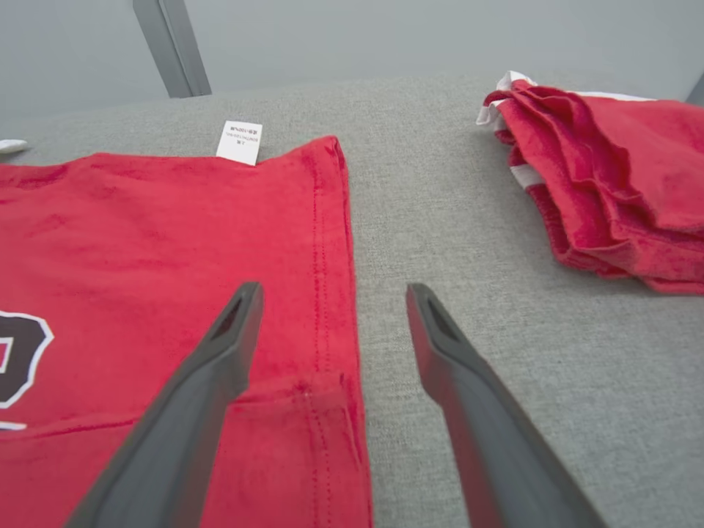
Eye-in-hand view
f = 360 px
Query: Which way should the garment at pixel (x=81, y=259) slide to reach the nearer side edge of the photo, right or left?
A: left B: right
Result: A
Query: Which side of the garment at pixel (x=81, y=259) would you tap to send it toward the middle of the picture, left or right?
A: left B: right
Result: A
